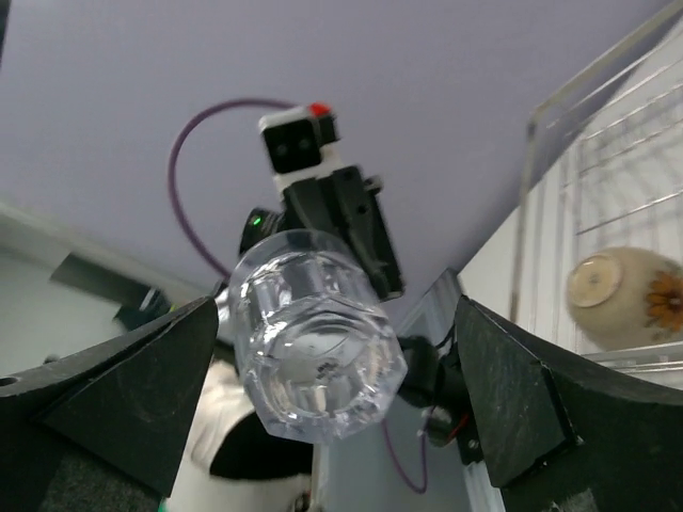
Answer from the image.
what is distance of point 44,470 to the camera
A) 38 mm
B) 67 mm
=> B
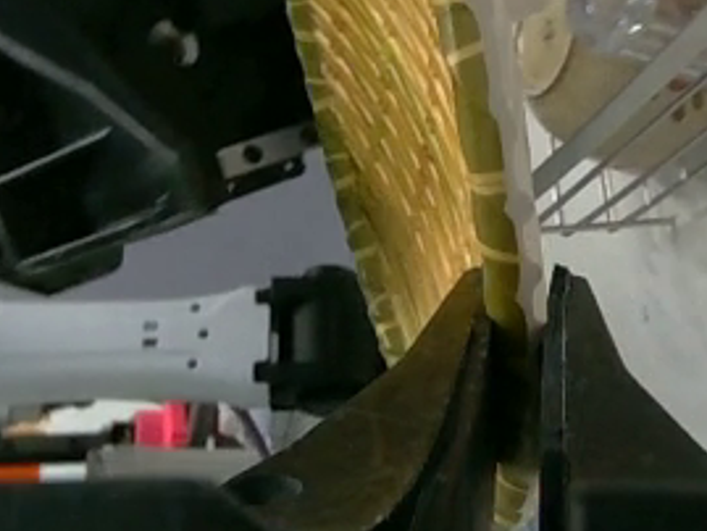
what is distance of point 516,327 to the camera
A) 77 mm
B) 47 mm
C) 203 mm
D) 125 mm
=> D
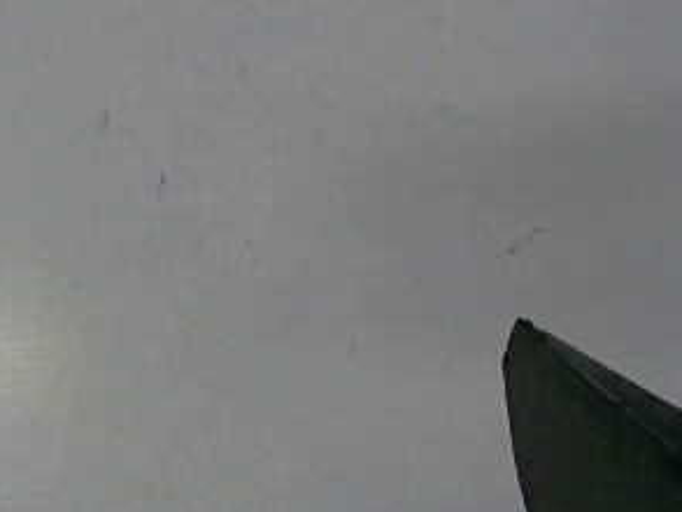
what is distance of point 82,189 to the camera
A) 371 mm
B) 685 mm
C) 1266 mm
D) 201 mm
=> A
